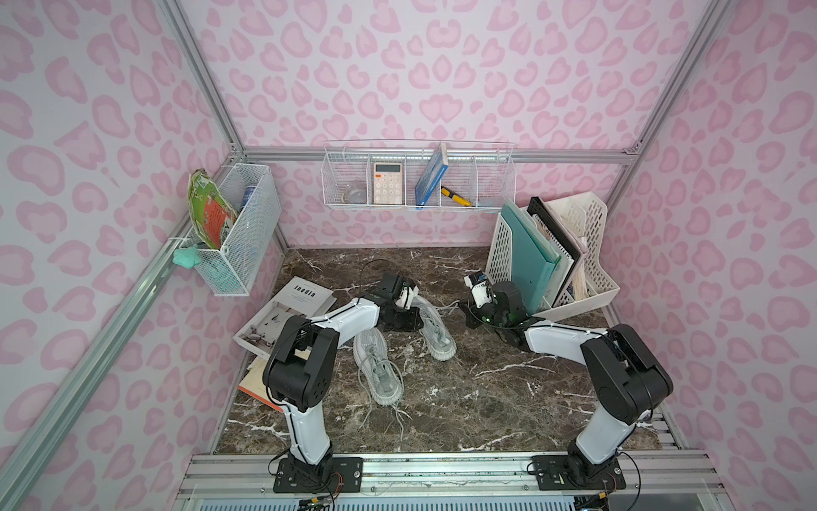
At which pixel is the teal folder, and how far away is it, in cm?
(535, 259), 78.5 cm
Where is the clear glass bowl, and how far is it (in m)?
(355, 196), 0.946 m
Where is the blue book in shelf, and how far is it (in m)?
(435, 170), 0.893 m
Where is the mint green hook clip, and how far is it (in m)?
(187, 257), 0.639 m
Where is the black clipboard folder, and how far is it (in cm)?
(537, 207), 91.0 cm
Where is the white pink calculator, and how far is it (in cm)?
(387, 177), 96.4 cm
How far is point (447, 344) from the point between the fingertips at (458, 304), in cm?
12.2
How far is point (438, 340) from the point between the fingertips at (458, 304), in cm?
12.5
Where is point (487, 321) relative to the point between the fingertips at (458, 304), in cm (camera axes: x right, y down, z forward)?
5.9, 3.3, -11.6
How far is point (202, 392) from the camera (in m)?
0.82
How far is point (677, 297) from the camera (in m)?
0.87
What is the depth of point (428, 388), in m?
0.88
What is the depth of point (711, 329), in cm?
76.4
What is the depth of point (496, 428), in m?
0.82
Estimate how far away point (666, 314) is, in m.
0.90
